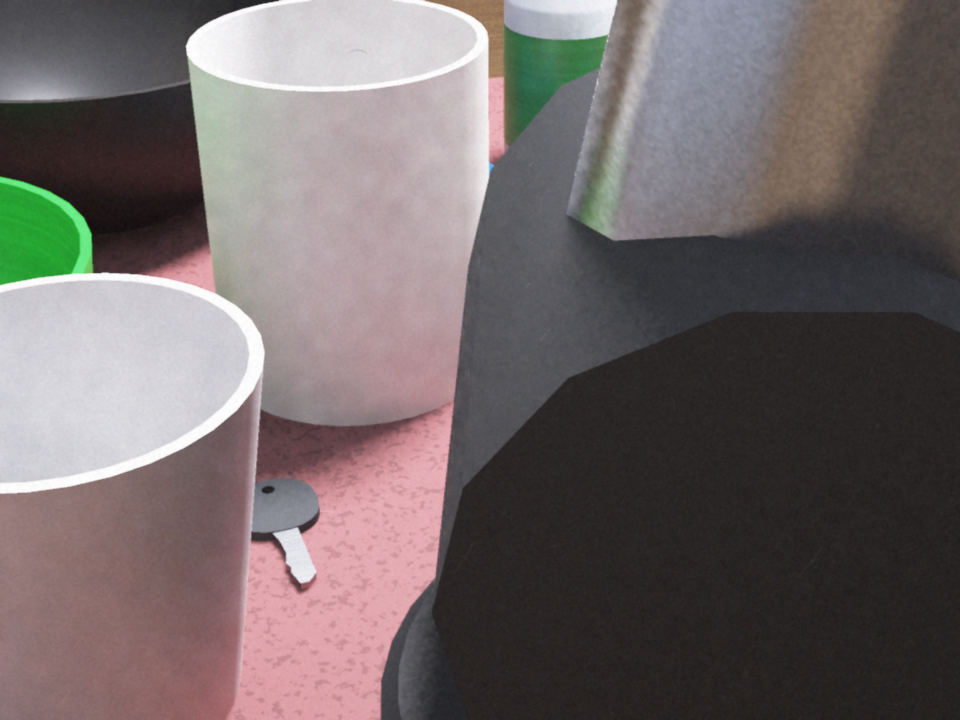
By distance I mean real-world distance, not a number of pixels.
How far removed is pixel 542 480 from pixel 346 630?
0.17m

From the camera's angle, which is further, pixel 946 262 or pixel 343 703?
pixel 343 703

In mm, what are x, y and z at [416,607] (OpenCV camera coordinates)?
(-15, 57, 327)

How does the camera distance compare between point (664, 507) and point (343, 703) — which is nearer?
point (664, 507)

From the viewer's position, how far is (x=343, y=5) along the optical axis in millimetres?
474

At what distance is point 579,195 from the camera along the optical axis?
9.48 inches

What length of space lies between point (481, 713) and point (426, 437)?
0.22 m

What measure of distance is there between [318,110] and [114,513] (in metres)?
0.16

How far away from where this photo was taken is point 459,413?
0.824 ft

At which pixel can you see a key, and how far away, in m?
(286,522), 0.405 m

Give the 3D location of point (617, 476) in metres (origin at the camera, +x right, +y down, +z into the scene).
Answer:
(0.020, 0.017, 0.208)

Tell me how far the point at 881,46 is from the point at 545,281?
66mm

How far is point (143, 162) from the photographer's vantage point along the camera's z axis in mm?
522

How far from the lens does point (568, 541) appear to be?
8.44 inches

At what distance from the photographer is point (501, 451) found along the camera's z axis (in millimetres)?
207

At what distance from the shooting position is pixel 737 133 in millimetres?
207

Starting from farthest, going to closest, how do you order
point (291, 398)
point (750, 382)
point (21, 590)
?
point (291, 398) → point (21, 590) → point (750, 382)

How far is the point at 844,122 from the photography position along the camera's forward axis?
0.654 feet
